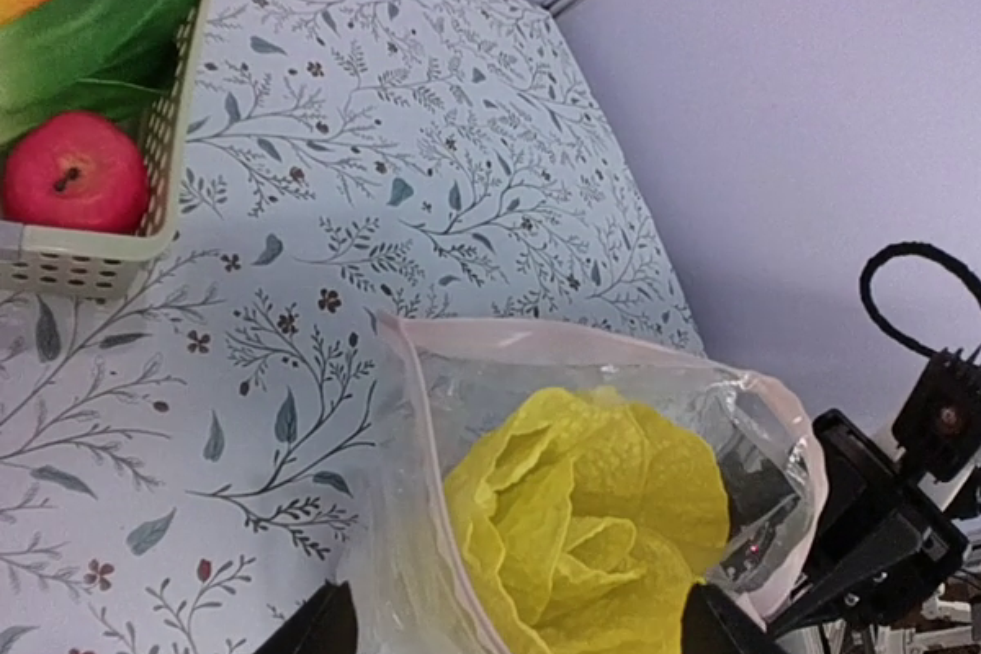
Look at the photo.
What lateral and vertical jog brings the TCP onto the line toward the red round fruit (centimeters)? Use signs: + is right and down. [-19.0, -7.0]
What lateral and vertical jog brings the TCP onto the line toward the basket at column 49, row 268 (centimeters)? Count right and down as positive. [-20.8, -3.2]
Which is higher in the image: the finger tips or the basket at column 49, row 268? the basket at column 49, row 268
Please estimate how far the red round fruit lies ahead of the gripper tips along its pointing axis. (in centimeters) 12.8
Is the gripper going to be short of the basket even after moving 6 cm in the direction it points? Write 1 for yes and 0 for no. 1
